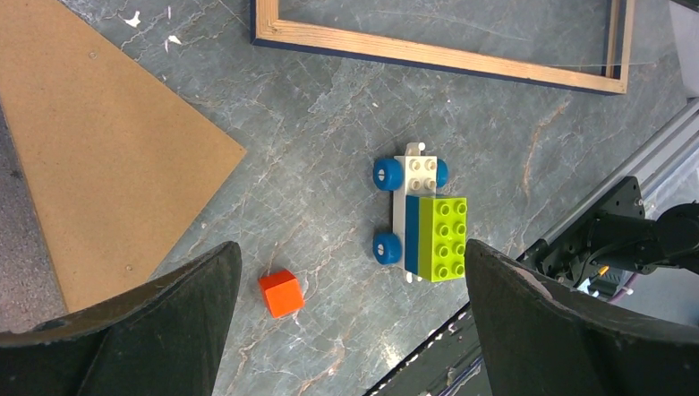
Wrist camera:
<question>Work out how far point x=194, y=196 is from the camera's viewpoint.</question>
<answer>~27.1 centimeters.</answer>
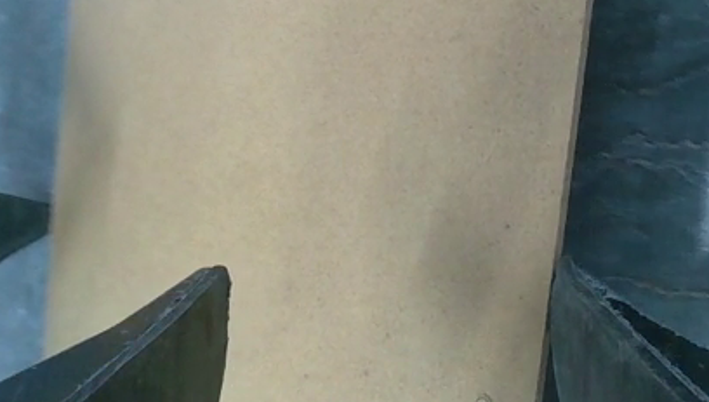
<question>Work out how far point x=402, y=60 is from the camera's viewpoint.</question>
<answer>~21.4 centimeters.</answer>
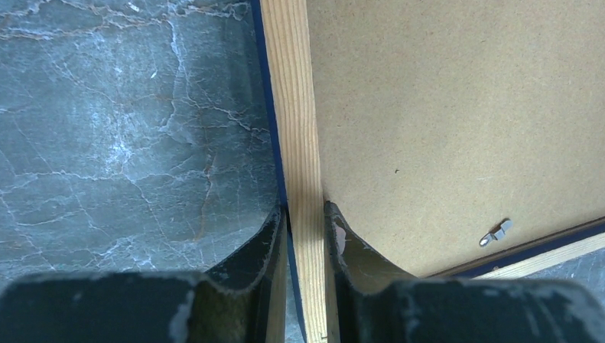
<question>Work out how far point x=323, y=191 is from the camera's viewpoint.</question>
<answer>~15.2 centimeters.</answer>
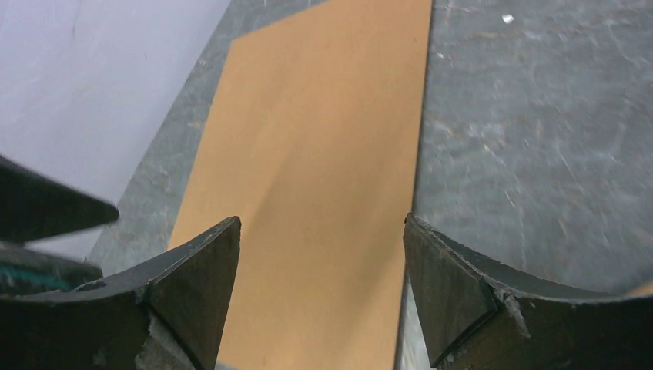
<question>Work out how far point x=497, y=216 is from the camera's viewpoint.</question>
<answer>~21.7 centimeters.</answer>
